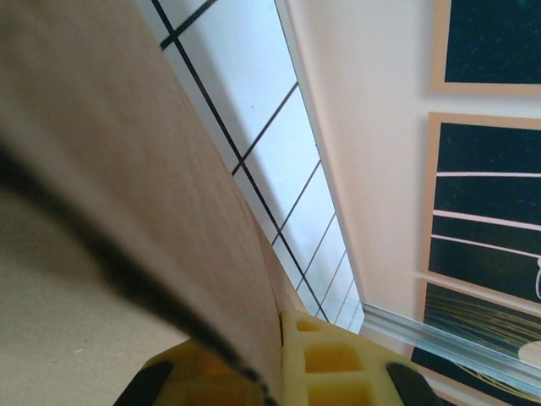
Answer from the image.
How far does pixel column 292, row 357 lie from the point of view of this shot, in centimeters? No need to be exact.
Estimated at 7 centimeters.

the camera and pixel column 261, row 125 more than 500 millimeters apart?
No.

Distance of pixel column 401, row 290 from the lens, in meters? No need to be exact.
It's 0.64 meters away.

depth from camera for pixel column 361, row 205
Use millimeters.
About 474 millimeters.

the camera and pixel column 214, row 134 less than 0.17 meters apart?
No.

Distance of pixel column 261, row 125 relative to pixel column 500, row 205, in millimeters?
Estimated: 274 millimeters.

